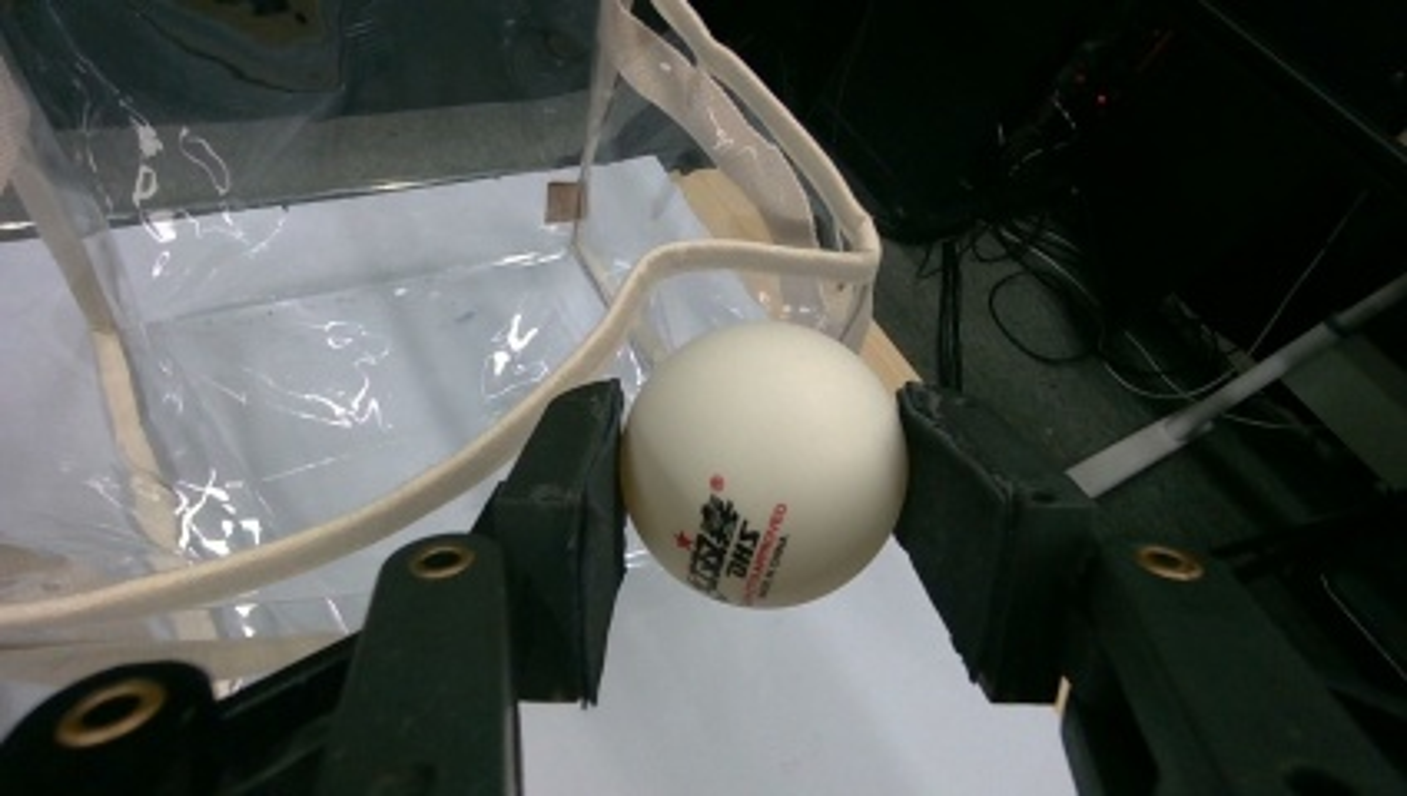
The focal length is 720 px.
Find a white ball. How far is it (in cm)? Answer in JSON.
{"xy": [764, 456], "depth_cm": 7.3}
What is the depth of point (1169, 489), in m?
1.44
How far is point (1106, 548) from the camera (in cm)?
6.7
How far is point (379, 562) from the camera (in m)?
0.31
